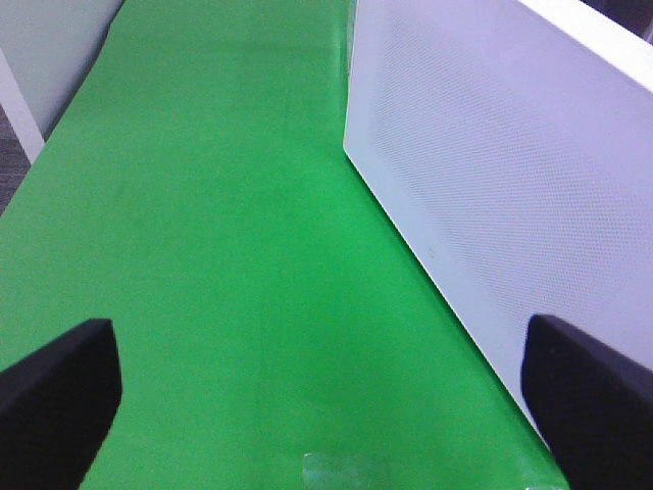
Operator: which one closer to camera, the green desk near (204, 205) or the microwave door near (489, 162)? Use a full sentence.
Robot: Weighing the green desk near (204, 205) against the microwave door near (489, 162) for camera distance, the nearer is the microwave door.
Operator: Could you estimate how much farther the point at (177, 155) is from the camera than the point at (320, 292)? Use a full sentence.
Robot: The distance from the camera to the point at (177, 155) exceeds that to the point at (320, 292) by 110 millimetres.
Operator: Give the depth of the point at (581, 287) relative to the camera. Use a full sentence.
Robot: From the look of it, the point at (581, 287) is 273 millimetres from the camera.
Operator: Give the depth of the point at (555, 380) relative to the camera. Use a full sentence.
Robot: The range from the camera to the point at (555, 380) is 107 millimetres.
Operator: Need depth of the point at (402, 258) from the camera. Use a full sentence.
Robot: From where the picture was taken, the point at (402, 258) is about 450 millimetres away.
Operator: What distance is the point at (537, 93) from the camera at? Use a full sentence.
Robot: The camera sees the point at (537, 93) at a depth of 266 millimetres.
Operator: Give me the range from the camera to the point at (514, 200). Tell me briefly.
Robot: The depth of the point at (514, 200) is 303 millimetres.
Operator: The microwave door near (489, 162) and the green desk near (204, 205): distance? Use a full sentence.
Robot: The segment joining the microwave door near (489, 162) and the green desk near (204, 205) has a length of 280 millimetres.
